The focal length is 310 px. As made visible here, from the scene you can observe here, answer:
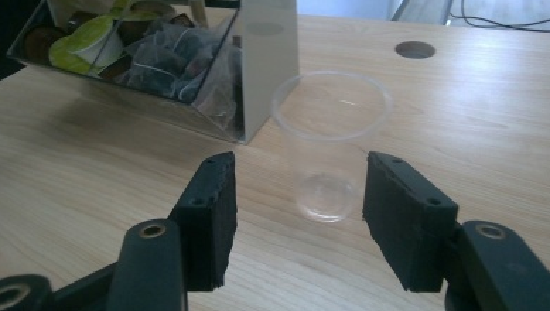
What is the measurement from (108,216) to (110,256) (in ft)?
0.131

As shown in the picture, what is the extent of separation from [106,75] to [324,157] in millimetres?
245

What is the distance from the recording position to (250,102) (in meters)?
0.286

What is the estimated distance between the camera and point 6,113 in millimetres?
392

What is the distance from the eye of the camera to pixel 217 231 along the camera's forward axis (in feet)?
0.246

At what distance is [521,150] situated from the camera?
262 mm

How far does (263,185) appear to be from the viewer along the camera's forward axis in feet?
0.868

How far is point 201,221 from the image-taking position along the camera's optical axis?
0.072 metres

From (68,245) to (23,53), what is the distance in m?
0.231

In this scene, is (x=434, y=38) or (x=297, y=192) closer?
(x=297, y=192)

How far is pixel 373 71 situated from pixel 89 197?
33.5cm

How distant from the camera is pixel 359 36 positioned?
448 millimetres

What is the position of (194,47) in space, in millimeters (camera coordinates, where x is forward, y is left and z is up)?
(290, 76, 102)

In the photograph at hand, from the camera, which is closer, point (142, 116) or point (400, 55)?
point (142, 116)

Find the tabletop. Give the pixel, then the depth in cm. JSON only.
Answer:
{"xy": [471, 130], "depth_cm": 28.6}

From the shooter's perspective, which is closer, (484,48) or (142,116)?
(142,116)

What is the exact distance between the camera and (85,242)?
0.785 feet

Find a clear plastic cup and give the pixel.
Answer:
(332, 149)

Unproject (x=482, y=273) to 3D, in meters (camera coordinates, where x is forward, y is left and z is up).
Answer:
(0.056, -0.039, -0.022)
